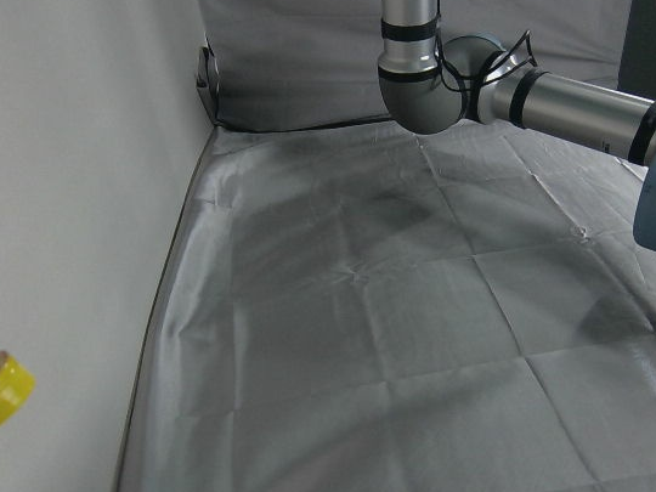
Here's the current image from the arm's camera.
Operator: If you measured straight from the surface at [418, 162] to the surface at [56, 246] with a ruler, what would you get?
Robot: ~29.2 in
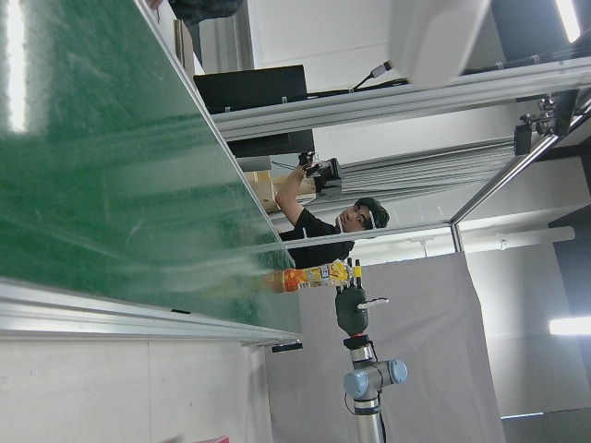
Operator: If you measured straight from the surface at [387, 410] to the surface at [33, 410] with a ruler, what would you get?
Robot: ~60.8 in
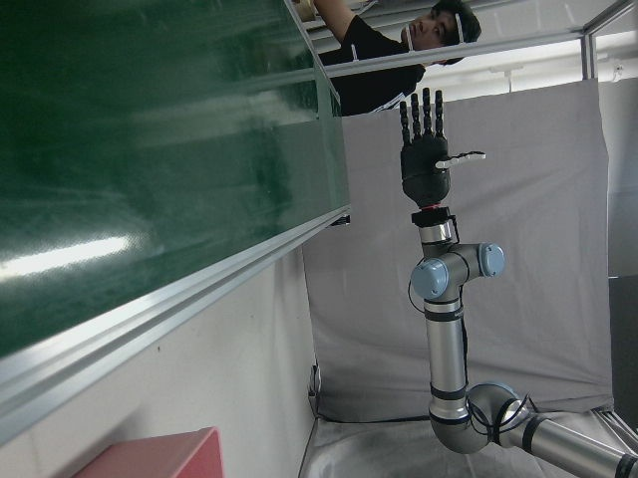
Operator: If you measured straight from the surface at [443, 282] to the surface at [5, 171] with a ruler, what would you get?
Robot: ~35.3 in
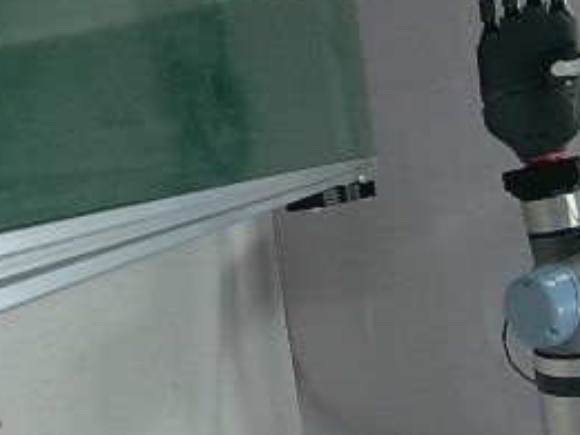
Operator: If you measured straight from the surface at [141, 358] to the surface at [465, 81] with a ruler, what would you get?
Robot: ~30.3 in
